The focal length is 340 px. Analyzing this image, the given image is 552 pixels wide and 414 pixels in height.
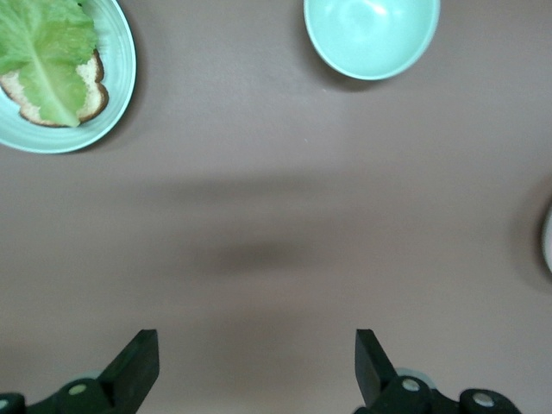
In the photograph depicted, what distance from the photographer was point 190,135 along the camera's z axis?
15.28 inches

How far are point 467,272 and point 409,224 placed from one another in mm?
117

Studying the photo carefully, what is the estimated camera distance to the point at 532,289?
0.480 m

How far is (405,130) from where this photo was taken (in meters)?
0.409

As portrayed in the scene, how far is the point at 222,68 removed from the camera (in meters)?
0.374

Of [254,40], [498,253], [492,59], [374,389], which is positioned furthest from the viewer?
[498,253]

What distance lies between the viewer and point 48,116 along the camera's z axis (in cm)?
32.4

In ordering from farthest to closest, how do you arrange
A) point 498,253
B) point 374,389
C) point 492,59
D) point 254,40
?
point 498,253 → point 492,59 → point 254,40 → point 374,389

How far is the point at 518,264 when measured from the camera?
1.535 ft

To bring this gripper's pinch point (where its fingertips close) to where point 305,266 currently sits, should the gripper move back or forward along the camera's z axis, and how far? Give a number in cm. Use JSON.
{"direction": "forward", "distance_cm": 27.5}

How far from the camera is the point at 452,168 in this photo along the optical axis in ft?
1.396

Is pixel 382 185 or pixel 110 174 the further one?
pixel 382 185

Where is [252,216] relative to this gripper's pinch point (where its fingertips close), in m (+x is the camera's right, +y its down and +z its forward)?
(-0.023, -0.055, 0.253)

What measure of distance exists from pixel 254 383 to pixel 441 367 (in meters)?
0.279

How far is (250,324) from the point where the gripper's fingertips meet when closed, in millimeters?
302

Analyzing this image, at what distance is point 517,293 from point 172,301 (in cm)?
48.4

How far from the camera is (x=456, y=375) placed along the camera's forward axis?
0.504m

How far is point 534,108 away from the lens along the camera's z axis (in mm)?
416

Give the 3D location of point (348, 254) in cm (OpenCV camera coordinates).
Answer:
(9.1, 5.7, 44.1)

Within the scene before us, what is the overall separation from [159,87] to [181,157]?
0.081 metres

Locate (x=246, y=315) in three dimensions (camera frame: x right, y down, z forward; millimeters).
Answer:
(-44, 140, 447)

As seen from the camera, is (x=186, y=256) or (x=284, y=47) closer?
(x=284, y=47)

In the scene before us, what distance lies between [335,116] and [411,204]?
152 mm

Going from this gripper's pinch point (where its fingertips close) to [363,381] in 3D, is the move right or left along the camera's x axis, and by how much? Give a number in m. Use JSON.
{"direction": "right", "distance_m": 0.044}

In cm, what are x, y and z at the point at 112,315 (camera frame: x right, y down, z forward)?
(-21.6, 13.6, 43.1)

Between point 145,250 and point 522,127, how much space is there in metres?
0.500
